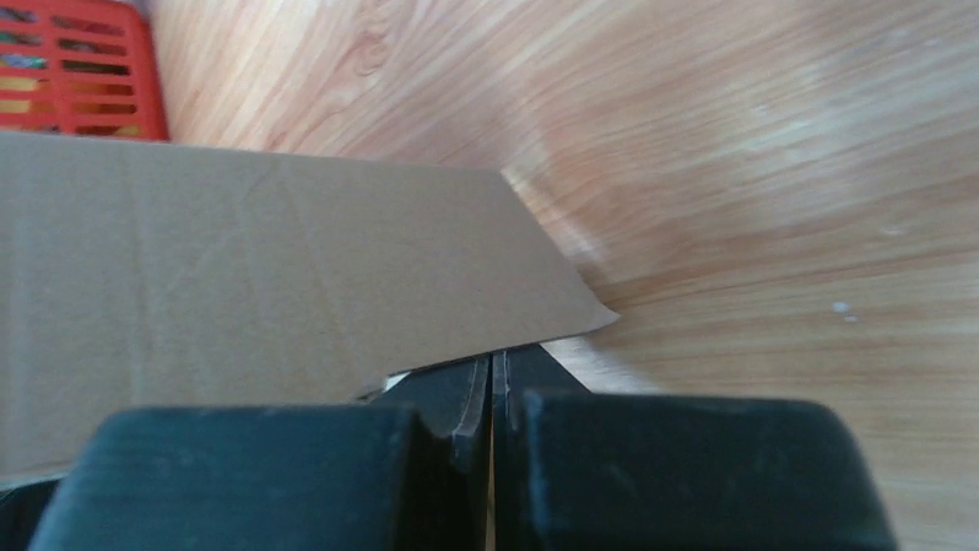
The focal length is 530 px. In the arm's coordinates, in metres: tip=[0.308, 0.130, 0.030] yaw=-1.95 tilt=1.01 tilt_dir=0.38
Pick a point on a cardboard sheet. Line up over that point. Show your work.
Cardboard sheet: at (206, 277)
Where the gripper would land: (518, 303)
Error right in the image ≈ 0.014 m (measured in the arm's xy plane; from this camera angle, the point appears left of the landing spot)
Error up in the image ≈ 0.027 m
Image right, in the arm's axes = (cos(yaw), sin(yaw)) = (cos(-1.95), sin(-1.95)) = (-0.370, -0.929)
Image up, in the arm's axes = (-sin(yaw), cos(yaw)) = (0.929, -0.370)
Move = error right * image right + error up * image up = 0.014 * (-0.370, -0.929) + 0.027 * (0.929, -0.370) = (0.020, -0.023) m
New position = tip + move = (0.308, 0.130) + (0.020, -0.023) = (0.328, 0.107) m
Distance to move = sqrt(0.020^2 + (-0.023)^2) = 0.030 m
Lined up already (within 0.02 m)? 0.030 >= 0.02, so no
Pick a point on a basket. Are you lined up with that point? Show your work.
Basket: at (66, 53)
Where the gripper would land: (518, 303)
Error right in the image ≈ -0.376 m
Error up in the image ≈ 0.112 m
Image right, in the arm's axes = (cos(yaw), sin(yaw)) = (cos(-1.95), sin(-1.95)) = (-0.370, -0.929)
Image up, in the arm's axes = (-sin(yaw), cos(yaw)) = (0.929, -0.370)
Move = error right * image right + error up * image up = -0.376 * (-0.370, -0.929) + 0.112 * (0.929, -0.370) = (0.243, 0.308) m
New position = tip + move = (0.308, 0.130) + (0.243, 0.308) = (0.551, 0.438) m
Distance to move = sqrt(0.243^2 + 0.308^2) = 0.392 m
Lined up (within 0.02 m)? 0.392 >= 0.02, so no
